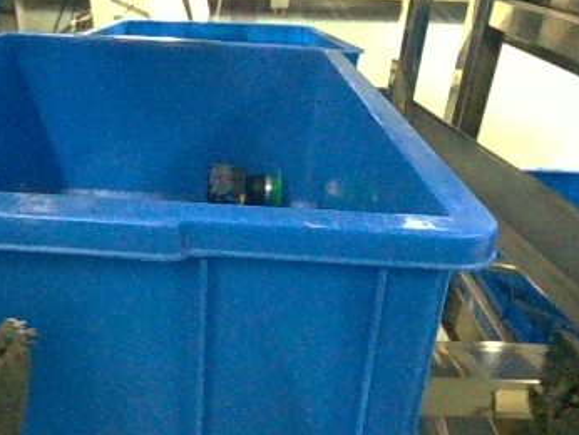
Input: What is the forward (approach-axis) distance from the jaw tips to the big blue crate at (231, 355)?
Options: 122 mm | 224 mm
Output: 122 mm
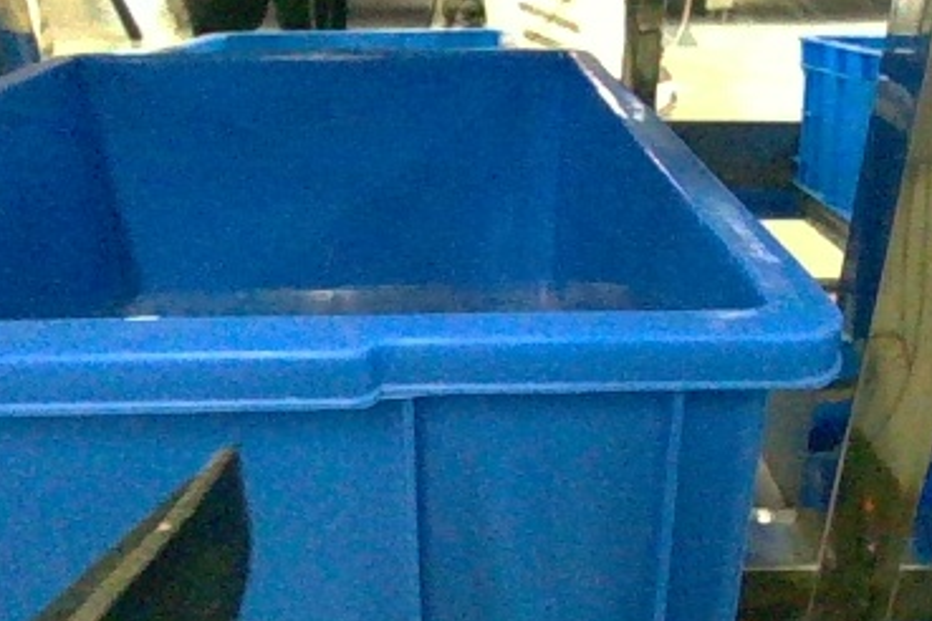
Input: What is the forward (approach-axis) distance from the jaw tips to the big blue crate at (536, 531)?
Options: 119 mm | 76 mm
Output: 119 mm
